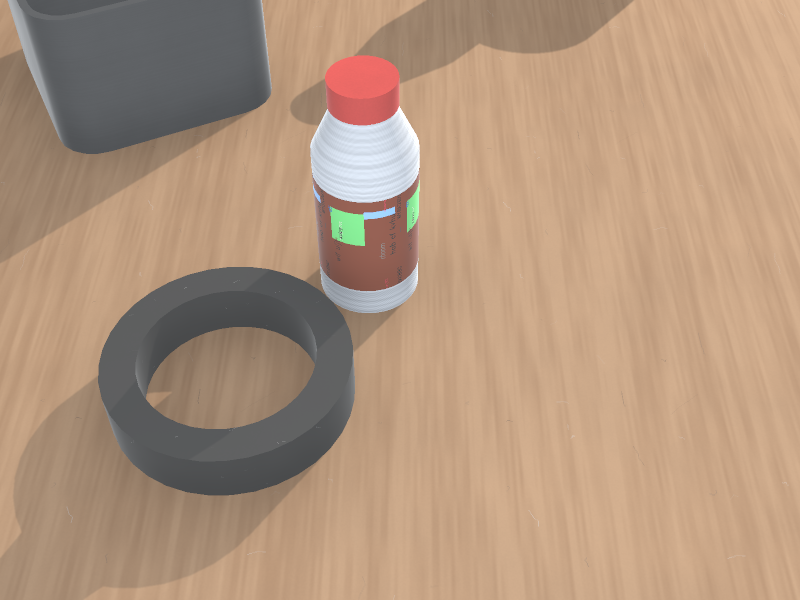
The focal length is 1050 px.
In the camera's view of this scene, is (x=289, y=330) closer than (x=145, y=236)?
Yes

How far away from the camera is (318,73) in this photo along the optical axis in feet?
2.04

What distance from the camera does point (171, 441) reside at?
412 millimetres

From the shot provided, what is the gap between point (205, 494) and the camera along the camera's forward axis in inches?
16.63

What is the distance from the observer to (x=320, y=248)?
48.0 cm

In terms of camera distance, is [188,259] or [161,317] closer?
[161,317]

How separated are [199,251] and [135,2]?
0.422 feet

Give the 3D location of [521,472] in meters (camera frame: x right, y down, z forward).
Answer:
(0.050, 0.071, 0.429)

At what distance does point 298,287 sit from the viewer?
1.538 feet

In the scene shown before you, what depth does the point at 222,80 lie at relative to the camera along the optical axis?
1.887 ft

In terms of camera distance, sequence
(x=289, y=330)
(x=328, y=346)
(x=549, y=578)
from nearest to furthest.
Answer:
1. (x=549, y=578)
2. (x=328, y=346)
3. (x=289, y=330)

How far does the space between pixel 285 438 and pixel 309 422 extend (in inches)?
0.47

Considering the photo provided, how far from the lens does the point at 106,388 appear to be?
0.43m

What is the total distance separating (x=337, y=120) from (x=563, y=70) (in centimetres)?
24.1

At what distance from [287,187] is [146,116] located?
0.09m

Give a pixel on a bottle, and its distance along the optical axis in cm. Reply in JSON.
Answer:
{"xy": [366, 188], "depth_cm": 43.5}

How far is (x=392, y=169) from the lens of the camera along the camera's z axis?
1.421 ft

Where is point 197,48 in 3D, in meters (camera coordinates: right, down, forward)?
(-0.107, -0.133, 0.555)
